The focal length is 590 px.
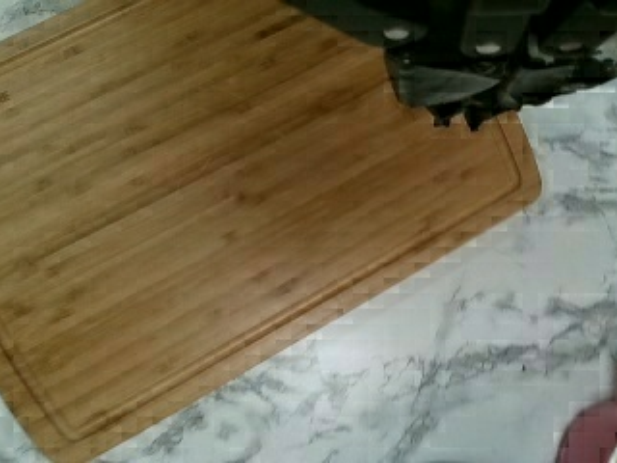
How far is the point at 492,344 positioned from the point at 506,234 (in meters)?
0.084

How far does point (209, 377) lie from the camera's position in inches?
16.86

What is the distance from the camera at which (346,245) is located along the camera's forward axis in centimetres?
43.3

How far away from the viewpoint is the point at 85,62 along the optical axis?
0.451 m

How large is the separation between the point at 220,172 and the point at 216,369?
14.1cm

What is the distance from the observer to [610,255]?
1.476 ft

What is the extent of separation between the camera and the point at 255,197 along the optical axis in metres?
0.436

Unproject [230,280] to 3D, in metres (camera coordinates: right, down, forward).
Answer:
(-0.055, 0.035, 0.430)

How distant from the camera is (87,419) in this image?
423 millimetres

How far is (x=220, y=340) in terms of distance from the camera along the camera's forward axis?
0.427 m

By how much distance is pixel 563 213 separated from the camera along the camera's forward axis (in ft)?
1.486

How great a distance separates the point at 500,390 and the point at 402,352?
3.15 inches

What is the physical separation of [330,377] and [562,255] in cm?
20.1

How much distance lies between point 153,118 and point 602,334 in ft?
1.231

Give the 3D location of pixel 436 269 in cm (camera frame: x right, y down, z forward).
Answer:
(9.7, 2.9, 44.5)

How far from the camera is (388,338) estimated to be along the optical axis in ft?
1.442

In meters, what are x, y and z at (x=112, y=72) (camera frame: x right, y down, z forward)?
(-0.143, -0.117, 0.450)

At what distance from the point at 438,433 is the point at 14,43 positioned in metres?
0.426
